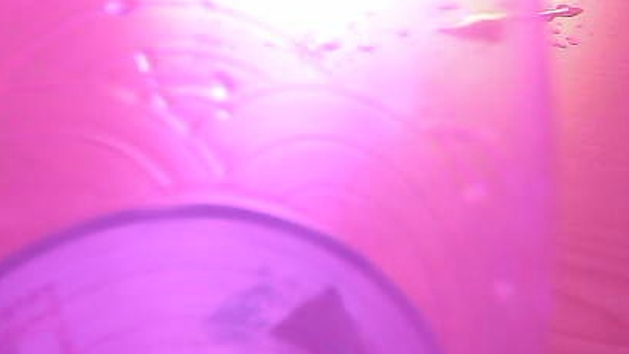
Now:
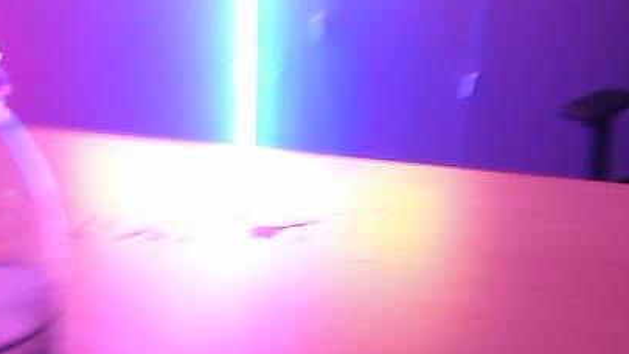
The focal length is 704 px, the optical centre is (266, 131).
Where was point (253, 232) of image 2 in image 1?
[473, 30]
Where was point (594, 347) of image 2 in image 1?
out of view
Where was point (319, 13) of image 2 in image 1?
out of view
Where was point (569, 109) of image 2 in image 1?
out of view
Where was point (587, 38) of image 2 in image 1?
out of view
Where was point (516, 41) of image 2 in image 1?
out of view
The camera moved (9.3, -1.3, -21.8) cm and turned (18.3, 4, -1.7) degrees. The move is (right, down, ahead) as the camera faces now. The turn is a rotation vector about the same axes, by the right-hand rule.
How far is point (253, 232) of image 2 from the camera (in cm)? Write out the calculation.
In image 1: (473, 30)
Lens distortion: small
Without the rotation = (473, 30) rotated by (-18.3, -4, 1.7) degrees = (421, 262)
Parallax in x = 421 - 253 = 168 px
Pixels from centre = 421 - 266 = 155 px
Depth = (focal length · move right - pixels from centre · move ahead) / parallax = (704 · 9.3 - 155 · (-21.8)) / 168 = (6547.2 - (-3379)) / 168 = 9926.2 / 168 = 59.1 cm
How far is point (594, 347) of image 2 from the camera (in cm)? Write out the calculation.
In image 1: out of view, so can't triangulate
Depth ≈ 44.2 cm
